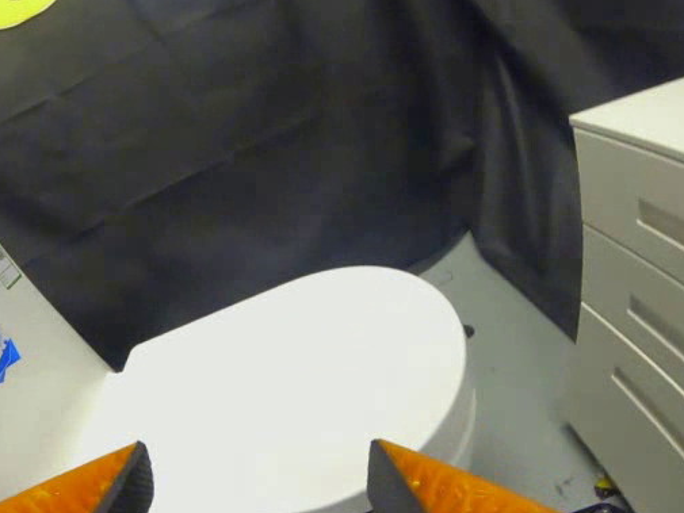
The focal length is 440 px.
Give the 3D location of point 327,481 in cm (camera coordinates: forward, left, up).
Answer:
(28.2, 0.4, -18.9)

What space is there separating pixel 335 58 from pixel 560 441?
111.6 centimetres

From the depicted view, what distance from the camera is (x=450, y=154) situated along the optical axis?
1.23 metres

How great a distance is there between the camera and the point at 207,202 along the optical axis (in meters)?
1.08

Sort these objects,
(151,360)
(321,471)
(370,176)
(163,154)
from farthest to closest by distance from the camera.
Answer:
1. (370,176)
2. (163,154)
3. (151,360)
4. (321,471)

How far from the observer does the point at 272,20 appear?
0.94m

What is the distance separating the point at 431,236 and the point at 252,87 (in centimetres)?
73.6

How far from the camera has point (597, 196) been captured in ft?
1.31

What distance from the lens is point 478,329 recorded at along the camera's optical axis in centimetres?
101.7

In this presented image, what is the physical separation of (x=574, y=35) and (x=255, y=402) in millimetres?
961

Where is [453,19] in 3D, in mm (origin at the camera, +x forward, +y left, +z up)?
(986, -331, 722)

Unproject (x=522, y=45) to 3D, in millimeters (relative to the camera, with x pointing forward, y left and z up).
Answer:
(841, -446, 553)

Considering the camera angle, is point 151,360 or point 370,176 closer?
point 151,360

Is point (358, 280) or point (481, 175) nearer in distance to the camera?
point (358, 280)

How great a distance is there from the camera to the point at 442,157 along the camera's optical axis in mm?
1243

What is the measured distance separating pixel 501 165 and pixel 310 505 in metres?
1.12

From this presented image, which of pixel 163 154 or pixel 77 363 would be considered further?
pixel 163 154

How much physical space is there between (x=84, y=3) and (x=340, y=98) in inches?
28.94

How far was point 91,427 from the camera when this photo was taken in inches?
17.01

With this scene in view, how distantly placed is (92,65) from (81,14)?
0.17 m

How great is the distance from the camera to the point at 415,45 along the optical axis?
107.6 cm

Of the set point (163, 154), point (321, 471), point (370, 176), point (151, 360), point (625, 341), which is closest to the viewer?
point (321, 471)

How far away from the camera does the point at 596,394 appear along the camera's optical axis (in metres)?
0.53
